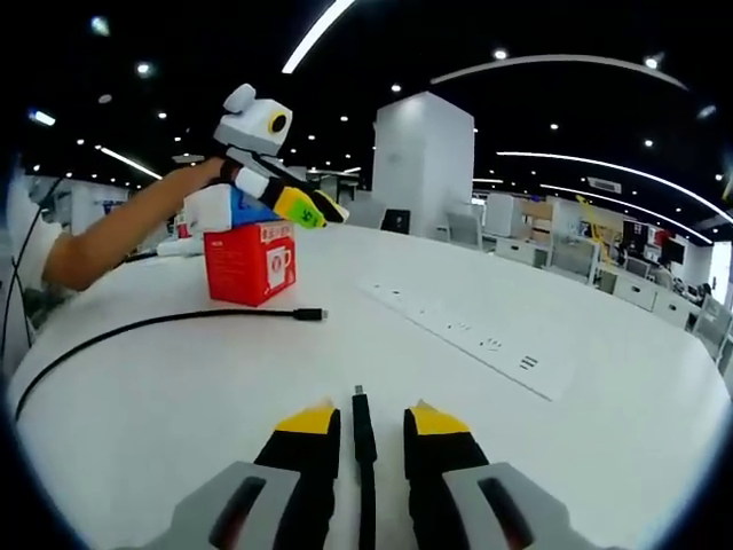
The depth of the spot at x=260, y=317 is 0.235 metres.
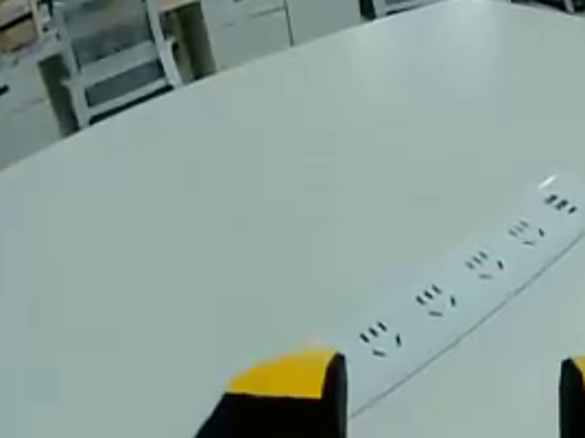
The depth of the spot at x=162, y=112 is 0.656 metres.
